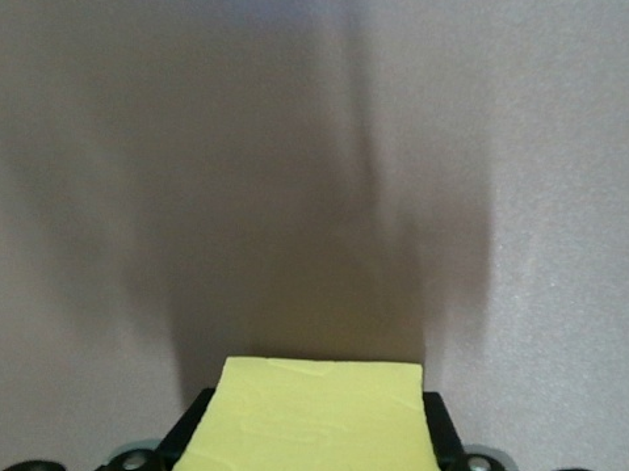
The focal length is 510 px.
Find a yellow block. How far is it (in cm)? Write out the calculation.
Location: (310, 453)
Opposite edges: (185, 452), (432, 452)
Size in the image = 432 - 185 = 247 px
Real size ≈ 5.8 cm
Distance = focal length × real size / size in the image = 510 × 5.8 / 247 = 12.0 cm
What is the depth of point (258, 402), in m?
0.14
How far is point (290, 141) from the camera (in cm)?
14.3
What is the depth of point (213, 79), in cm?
14.0
